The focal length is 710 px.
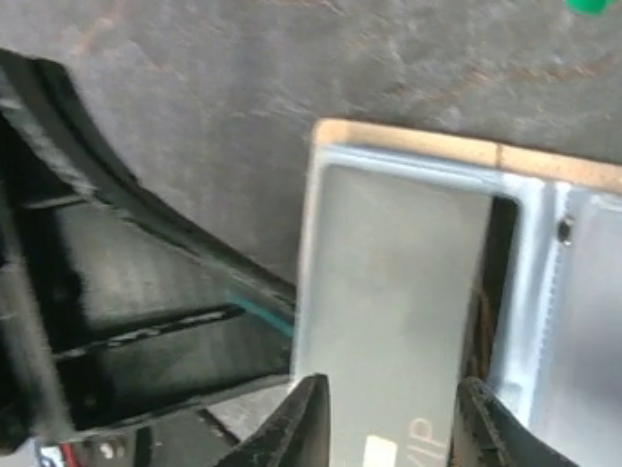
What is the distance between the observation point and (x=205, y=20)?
0.898 ft

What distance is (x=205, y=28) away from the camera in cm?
27.4

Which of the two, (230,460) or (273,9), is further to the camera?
(273,9)

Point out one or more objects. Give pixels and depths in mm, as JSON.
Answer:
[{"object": "grey credit card marked VIP", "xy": [395, 310], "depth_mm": 181}]

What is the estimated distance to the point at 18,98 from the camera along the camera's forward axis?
0.181 metres

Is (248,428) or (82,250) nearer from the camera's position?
(82,250)

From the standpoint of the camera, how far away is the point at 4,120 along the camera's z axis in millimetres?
189

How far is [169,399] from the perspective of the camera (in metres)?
0.201

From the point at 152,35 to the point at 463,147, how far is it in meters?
0.173

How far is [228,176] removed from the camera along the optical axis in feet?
0.876

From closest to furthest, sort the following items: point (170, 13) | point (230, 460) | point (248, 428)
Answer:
1. point (230, 460)
2. point (248, 428)
3. point (170, 13)

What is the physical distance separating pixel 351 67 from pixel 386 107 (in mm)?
19

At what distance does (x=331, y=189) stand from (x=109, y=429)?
8.8 centimetres

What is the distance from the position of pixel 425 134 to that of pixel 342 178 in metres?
0.025

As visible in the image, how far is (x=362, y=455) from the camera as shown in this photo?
189 mm

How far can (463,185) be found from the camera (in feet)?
0.551

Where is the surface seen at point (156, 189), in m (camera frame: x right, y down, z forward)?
(-0.064, -0.018, 0.313)

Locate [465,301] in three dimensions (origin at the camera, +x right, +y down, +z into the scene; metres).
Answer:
(0.037, 0.016, 0.168)
